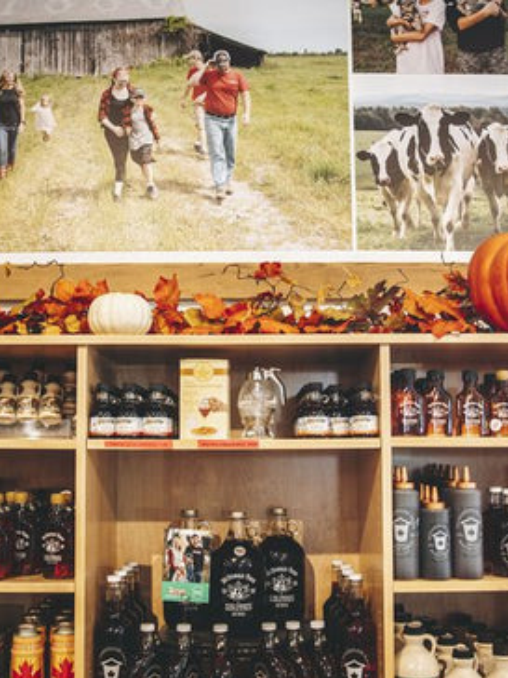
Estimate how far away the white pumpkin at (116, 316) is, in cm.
219.7
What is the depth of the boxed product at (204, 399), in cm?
220.5
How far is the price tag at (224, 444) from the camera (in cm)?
213.9
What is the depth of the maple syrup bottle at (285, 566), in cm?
229.5
